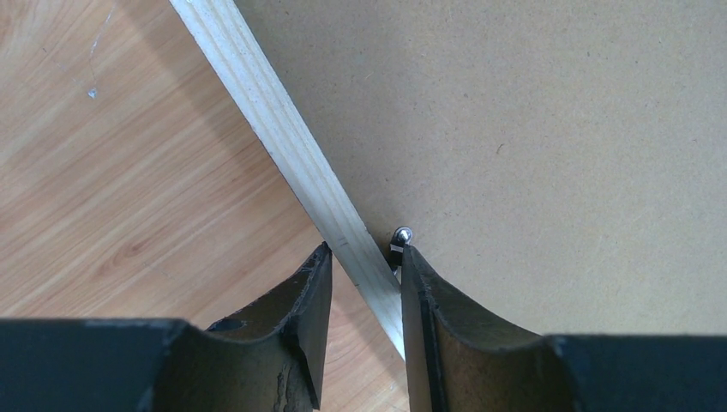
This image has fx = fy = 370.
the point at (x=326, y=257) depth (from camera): 12.8 cm.
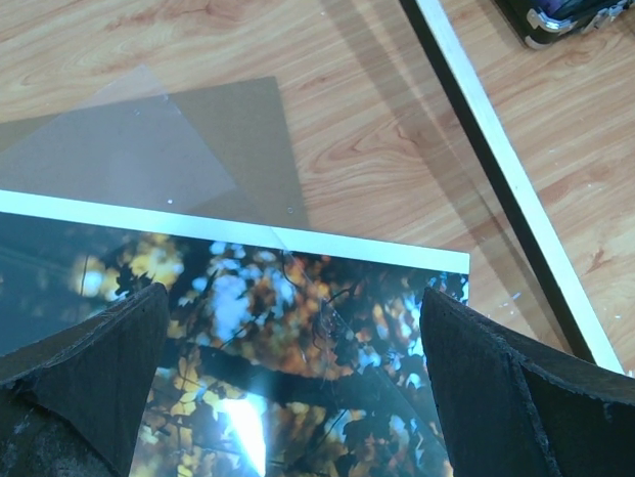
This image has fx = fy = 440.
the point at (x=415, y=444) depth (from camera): 30.5 cm.
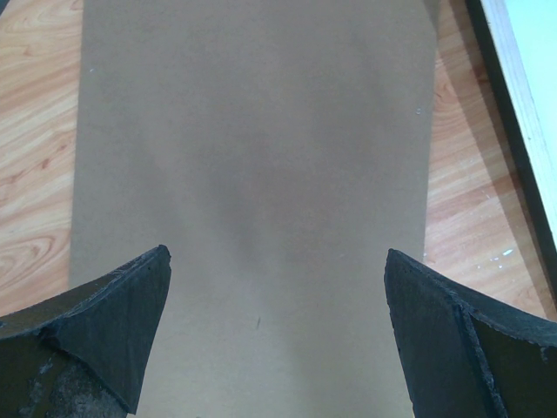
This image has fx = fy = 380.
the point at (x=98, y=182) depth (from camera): 33.1 cm.
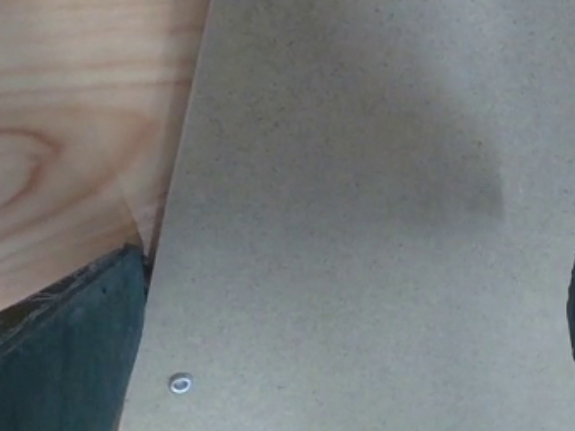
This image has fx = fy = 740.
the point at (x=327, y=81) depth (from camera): 14.2 cm.
